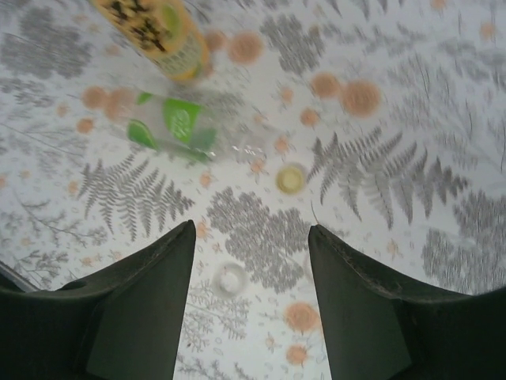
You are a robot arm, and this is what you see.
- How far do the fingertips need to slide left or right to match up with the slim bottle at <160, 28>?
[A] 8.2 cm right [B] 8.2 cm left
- B
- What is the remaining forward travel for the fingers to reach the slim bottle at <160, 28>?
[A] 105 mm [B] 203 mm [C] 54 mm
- B
